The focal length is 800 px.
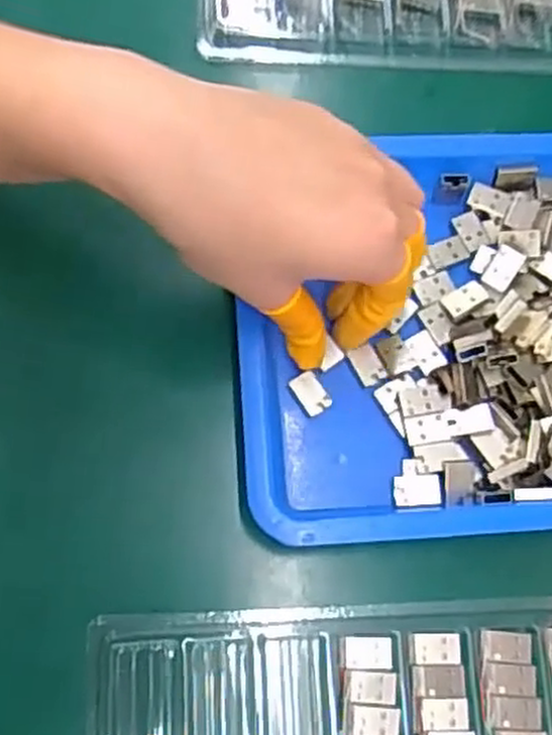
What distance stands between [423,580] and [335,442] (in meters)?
0.07

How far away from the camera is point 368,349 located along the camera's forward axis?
0.34m

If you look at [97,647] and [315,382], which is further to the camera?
[315,382]

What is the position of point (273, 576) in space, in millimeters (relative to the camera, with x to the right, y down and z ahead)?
(-1, 84, 315)

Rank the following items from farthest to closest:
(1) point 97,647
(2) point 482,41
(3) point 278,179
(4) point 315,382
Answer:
(2) point 482,41
(4) point 315,382
(1) point 97,647
(3) point 278,179

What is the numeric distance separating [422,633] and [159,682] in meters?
0.10

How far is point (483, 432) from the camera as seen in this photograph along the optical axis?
1.073ft

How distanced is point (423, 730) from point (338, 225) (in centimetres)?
19.0

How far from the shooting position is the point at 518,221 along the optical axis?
36.2 cm

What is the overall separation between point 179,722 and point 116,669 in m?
0.03

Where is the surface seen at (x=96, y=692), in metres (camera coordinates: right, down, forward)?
(-0.068, 0.123, 0.293)

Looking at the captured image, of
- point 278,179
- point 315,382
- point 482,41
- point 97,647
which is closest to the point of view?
point 278,179

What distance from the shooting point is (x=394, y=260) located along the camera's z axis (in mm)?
279

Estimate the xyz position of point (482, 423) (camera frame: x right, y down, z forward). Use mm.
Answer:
(86, 24, 327)

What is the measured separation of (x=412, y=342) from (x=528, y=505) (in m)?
0.08

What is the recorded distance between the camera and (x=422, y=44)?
39.5 cm

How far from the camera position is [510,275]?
13.72 inches

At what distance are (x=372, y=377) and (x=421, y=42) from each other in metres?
0.17

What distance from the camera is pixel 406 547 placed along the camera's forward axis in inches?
13.14

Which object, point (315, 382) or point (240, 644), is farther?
point (315, 382)

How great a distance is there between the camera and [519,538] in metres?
0.34

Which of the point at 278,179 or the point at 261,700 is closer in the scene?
the point at 278,179

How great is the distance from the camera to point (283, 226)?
258mm
